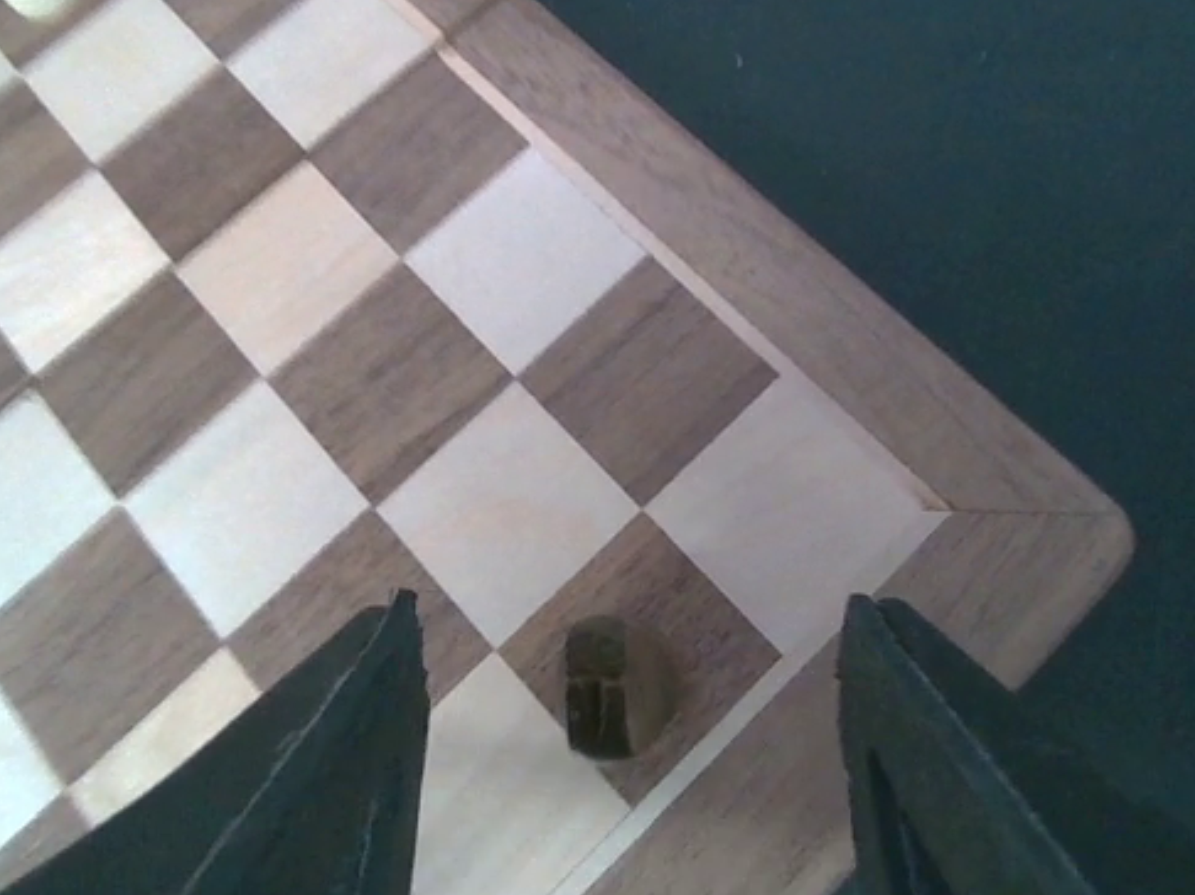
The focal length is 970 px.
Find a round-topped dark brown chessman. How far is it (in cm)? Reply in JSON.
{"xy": [623, 687], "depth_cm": 10.7}
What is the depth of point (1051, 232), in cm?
18.4
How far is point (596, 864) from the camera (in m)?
0.134
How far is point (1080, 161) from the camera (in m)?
0.188
